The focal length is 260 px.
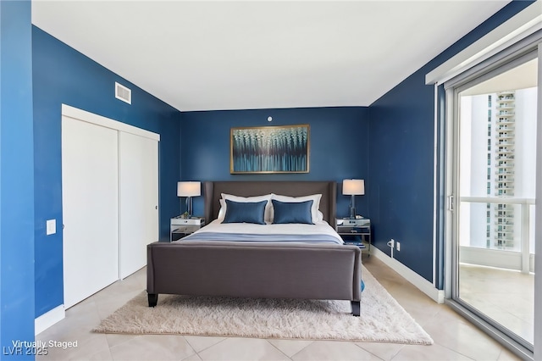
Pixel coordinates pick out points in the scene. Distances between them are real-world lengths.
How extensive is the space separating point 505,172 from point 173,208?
4.57 metres

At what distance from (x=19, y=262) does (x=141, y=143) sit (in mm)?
2543

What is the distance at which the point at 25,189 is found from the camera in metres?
1.51

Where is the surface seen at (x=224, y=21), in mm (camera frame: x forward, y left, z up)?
(2098, 373, 1285)

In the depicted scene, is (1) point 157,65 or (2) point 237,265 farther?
(1) point 157,65

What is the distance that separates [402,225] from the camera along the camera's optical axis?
11.3ft

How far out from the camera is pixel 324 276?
2.36m

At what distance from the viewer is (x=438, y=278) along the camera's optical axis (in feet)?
8.91

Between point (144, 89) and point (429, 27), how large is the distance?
3.54 metres

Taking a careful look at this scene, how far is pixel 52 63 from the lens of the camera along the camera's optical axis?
93.1 inches

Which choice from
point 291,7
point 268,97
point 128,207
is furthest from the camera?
point 268,97

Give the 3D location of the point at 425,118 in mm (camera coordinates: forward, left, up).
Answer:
(2924, -1743, 702)

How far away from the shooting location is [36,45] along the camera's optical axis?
221cm

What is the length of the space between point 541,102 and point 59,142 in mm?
3819

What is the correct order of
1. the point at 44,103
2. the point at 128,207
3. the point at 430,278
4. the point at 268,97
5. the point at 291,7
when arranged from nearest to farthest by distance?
1. the point at 291,7
2. the point at 44,103
3. the point at 430,278
4. the point at 128,207
5. the point at 268,97

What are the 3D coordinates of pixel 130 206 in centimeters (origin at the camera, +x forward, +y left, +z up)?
(354, 192, -35)

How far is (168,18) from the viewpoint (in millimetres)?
2049

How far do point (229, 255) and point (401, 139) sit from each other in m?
2.69

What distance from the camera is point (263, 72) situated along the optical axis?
316 centimetres

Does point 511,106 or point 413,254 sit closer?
point 511,106

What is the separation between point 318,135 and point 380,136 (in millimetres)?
1072

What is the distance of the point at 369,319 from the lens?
7.63 feet

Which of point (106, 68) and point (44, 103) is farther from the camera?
point (106, 68)
